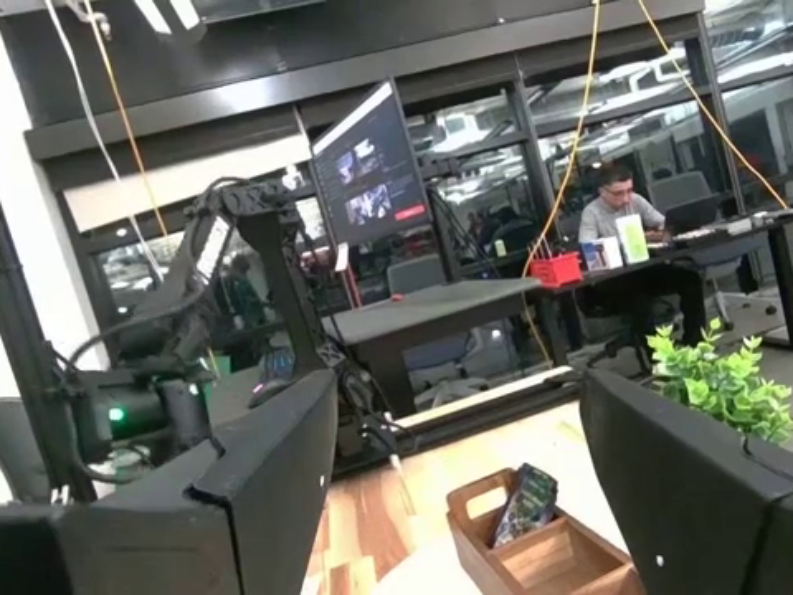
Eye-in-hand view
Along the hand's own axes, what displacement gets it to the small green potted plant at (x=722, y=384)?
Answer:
19.3 cm right / 12.7 cm down / 22.4 cm forward.
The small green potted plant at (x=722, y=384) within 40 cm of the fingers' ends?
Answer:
Yes.
